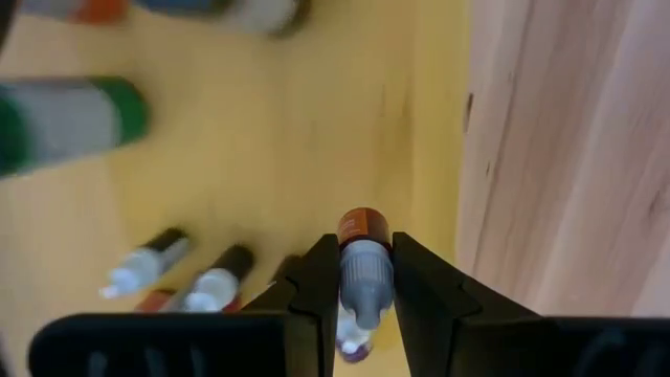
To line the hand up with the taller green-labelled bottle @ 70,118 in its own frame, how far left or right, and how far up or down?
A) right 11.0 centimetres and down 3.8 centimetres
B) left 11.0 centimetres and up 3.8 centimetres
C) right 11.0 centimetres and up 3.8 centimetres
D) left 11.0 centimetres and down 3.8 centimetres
B
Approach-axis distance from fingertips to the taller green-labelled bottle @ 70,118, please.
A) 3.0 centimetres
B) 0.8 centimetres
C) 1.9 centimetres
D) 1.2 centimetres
A
